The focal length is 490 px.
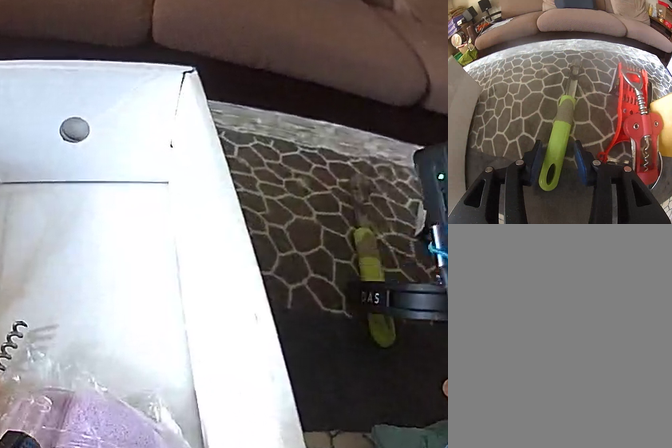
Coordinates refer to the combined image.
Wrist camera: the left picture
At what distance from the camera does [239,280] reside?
0.665 ft

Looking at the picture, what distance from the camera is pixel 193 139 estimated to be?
0.990ft

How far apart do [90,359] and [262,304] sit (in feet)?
0.424

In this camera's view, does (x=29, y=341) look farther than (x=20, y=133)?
No

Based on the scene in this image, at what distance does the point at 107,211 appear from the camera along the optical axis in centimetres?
36.2

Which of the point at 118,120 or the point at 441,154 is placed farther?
the point at 118,120

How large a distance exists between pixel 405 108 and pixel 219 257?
1020 mm

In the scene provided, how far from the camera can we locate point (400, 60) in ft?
3.465

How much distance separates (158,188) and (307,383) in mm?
189

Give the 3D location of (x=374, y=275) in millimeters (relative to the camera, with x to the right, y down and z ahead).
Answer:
(120, 40, 379)

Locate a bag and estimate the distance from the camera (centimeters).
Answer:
(110,446), 21.5 centimeters

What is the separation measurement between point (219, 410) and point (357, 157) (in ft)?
1.318

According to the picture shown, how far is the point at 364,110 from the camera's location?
1.097 meters

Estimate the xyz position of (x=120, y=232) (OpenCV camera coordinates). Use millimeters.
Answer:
(-74, 5, 350)

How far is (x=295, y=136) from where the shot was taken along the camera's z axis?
1.796 ft

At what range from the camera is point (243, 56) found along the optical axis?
3.267 feet

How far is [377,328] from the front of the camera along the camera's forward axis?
33.9 centimetres

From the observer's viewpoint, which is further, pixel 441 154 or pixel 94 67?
pixel 94 67

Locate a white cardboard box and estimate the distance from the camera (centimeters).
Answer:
[245, 278], 20.1 centimeters
